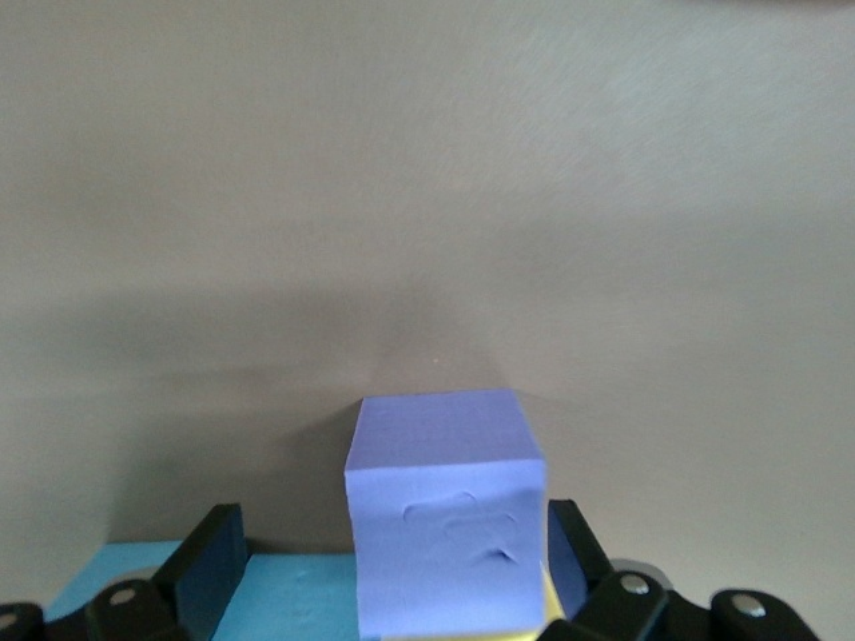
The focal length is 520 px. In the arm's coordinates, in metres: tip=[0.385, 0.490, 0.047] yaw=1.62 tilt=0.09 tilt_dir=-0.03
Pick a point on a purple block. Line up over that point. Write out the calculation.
Purple block: pixel (449, 508)
Where the gripper would land: (396, 510)
Offset right in the picture ≈ 0.016 m
Offset up in the picture ≈ 0.008 m
Picture right, in the arm's axes = (cos(yaw), sin(yaw)) = (cos(1.62), sin(1.62)) = (-0.049, 0.999)
Picture up, in the arm's axes = (-sin(yaw), cos(yaw)) = (-0.999, -0.049)
Move = offset right × picture right + offset up × picture up = 0.016 × (-0.049, 0.999) + 0.008 × (-0.999, -0.049) = (-0.009, 0.016) m
Goal = tip + move = (0.385, 0.490) + (-0.009, 0.016) = (0.376, 0.506) m
Distance to move = √((-0.009)² + 0.016²) = 0.018 m
Lined up to begin with (within 0.02 m)? 0.018 < 0.02, so yes
